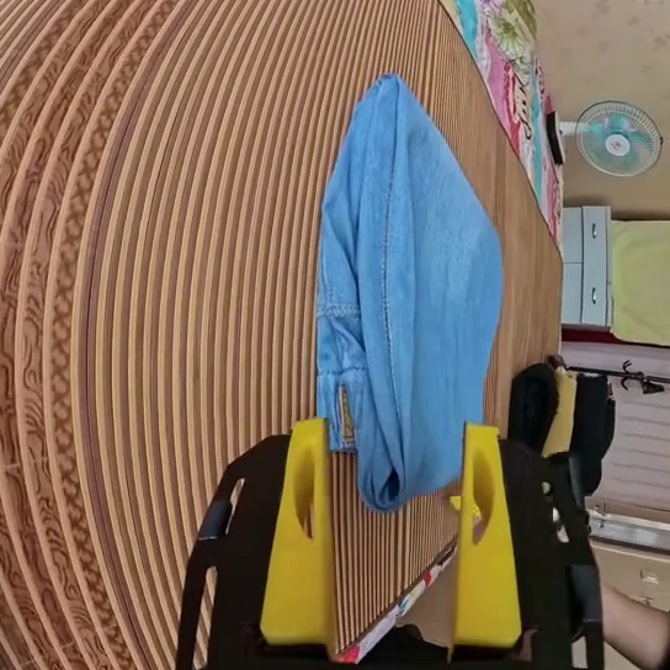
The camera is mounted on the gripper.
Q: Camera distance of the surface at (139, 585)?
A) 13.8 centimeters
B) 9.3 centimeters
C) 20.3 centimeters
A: A
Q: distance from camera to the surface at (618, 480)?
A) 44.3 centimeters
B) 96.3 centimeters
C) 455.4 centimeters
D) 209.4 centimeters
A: D
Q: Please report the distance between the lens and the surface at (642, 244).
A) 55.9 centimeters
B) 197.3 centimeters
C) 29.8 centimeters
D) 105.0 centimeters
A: B
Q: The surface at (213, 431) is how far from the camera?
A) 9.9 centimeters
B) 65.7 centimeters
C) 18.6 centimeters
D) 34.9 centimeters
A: C
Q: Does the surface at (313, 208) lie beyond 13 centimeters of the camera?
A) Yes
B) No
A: A
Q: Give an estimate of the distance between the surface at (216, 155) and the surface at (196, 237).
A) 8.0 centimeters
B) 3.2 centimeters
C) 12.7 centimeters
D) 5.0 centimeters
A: D
